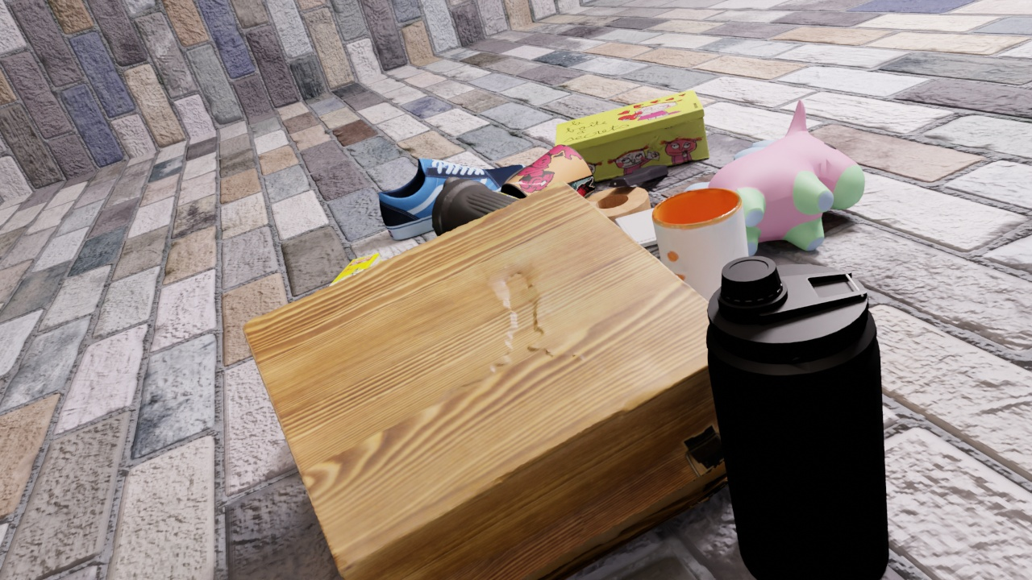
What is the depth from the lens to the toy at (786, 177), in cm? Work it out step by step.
Opposite edges: (748, 253), (853, 160)
True span across the view: about 15.2 cm
Span in the image = sqrt((853 - 748)^2 + (253 - 160)^2) = 140 px
Focal length: about 740 px
Distance = focal length * true span / span in the image = 740 * 15.2 / 140 = 80.3 cm
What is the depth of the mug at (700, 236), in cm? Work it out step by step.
Opposite edges: (707, 187), (707, 300)
True span across the view: about 10.8 cm
Span in the image = 300 - 187 = 113 px
Distance = focal length * true span / span in the image = 740 * 10.8 / 113 = 70.7 cm
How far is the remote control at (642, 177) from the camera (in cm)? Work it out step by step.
Opposite edges: (610, 186), (667, 167)
True span across the view: about 8.2 cm
Span in the image = sqrt((667 - 610)^2 + (186 - 167)^2) = 60 px
Distance = focal length * true span / span in the image = 740 * 8.2 / 60 = 101.1 cm
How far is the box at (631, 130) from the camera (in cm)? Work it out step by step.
Opposite edges: (556, 144), (704, 113)
True span across the view: about 22.9 cm
Span in the image = sqrt((704 - 556)^2 + (144 - 113)^2) = 151 px
Distance = focal length * true span / span in the image = 740 * 22.9 / 151 = 112.2 cm
